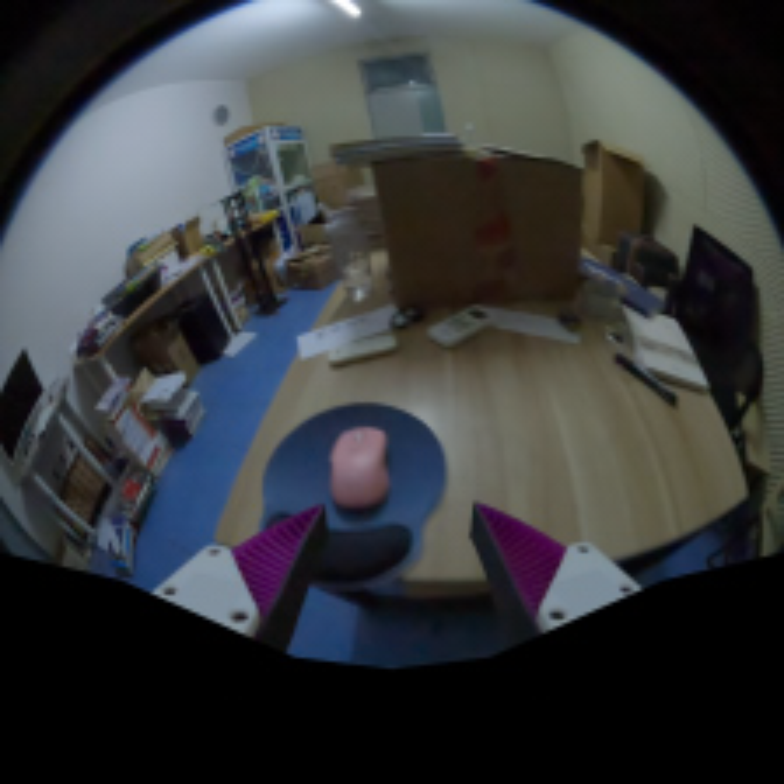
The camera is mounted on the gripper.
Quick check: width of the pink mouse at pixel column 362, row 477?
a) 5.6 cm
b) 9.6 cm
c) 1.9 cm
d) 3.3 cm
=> a)
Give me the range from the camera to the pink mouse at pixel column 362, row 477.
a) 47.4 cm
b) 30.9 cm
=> b)
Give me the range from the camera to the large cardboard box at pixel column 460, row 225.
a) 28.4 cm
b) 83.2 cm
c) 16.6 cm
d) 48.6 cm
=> d)
